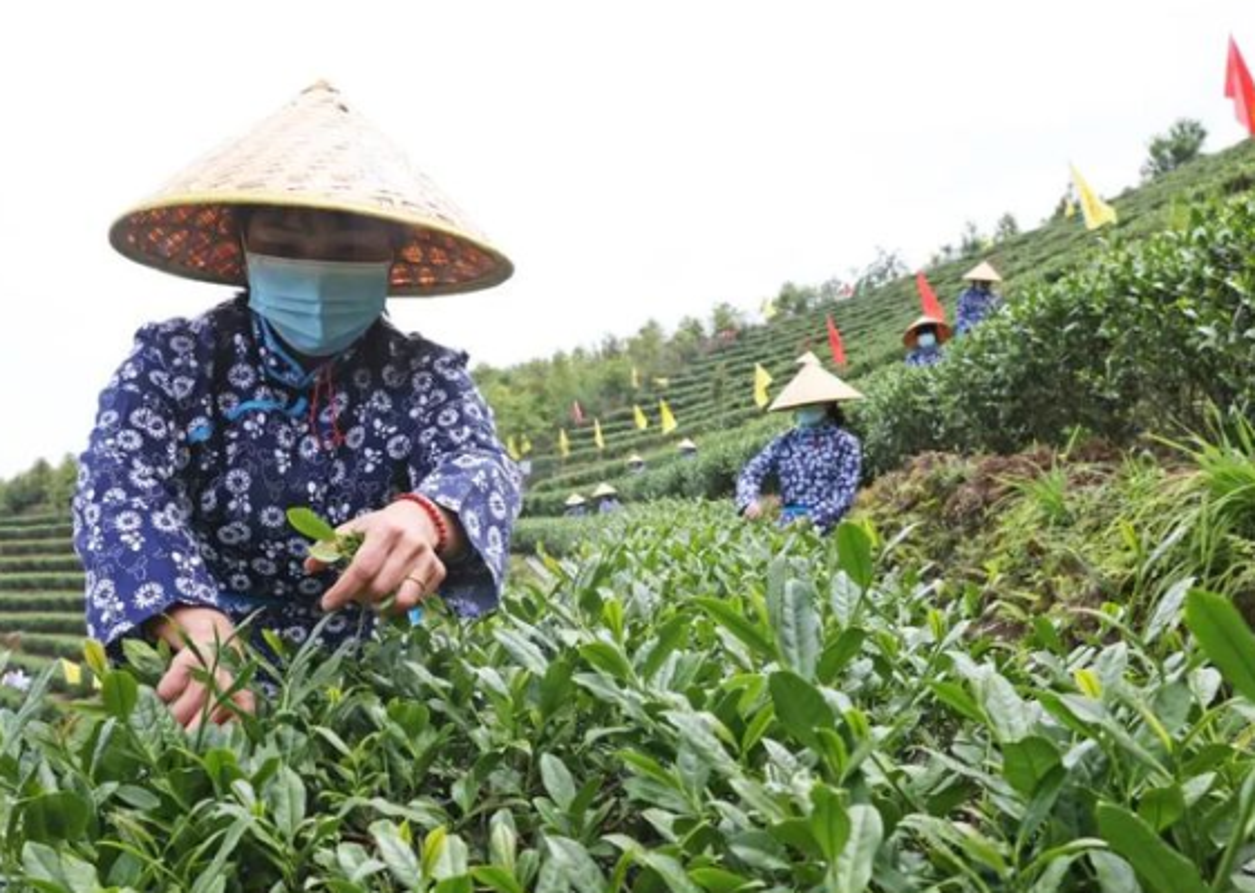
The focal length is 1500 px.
Length of the straight line joining point column 95, row 520 and the woven bamboo hat located at column 307, row 180? (in meters) Number only. 0.39
Does the blue floral patterned jacket located at column 271, row 457 sit beyond the 1 metre mark from the camera? Write 1 for yes and 0 for no. 1
distance camera the blue face mask located at column 318, row 298
(in meters) Number only. 1.58
Work out how far the woven bamboo hat located at column 307, row 180 is from the camera's viewpoint. (in meters) Number only. 1.47
what is distance of the person wearing straw hat in field located at column 294, row 406 to the camera
(in meters) Number only. 1.60
What distance separates point column 233, row 567 from the camera? (in meters) Number only. 1.60
Any idea how far the person wearing straw hat in field located at column 294, row 406 is from the blue face mask located at column 318, row 298? (in meters) Number only. 0.12
